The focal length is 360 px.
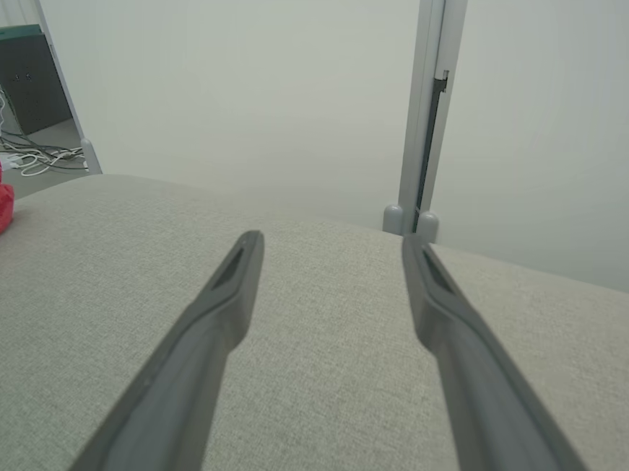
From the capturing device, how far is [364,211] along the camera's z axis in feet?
2.40

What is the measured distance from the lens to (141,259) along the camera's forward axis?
1.175ft

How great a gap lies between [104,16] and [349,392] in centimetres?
96.6

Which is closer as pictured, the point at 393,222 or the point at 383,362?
the point at 383,362

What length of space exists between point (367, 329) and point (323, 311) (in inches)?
1.53

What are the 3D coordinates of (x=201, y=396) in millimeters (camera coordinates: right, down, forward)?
(-20, 29, 64)

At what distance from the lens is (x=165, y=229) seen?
41.2cm

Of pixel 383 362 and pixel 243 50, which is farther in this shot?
pixel 243 50

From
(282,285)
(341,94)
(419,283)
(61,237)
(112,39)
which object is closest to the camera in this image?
(419,283)

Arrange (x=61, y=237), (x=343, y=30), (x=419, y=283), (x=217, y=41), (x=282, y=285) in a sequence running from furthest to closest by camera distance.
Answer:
(x=217, y=41)
(x=343, y=30)
(x=61, y=237)
(x=282, y=285)
(x=419, y=283)

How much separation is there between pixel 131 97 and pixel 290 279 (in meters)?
0.81

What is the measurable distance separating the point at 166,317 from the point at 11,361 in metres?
0.11

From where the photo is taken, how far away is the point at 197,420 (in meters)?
0.06

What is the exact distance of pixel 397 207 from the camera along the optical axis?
68.9 centimetres

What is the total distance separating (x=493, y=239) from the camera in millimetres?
627

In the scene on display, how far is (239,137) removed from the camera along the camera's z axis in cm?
79.1

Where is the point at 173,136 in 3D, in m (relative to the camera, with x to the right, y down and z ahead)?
(-0.354, -0.249, 0.889)

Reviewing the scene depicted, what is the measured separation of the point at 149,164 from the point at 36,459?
900mm

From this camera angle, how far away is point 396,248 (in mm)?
386

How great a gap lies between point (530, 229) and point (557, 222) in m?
0.04

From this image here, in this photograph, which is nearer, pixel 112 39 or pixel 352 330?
pixel 352 330

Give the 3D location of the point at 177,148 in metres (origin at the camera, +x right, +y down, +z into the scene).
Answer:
(-0.351, -0.222, 0.906)

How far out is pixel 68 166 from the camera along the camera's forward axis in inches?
57.23
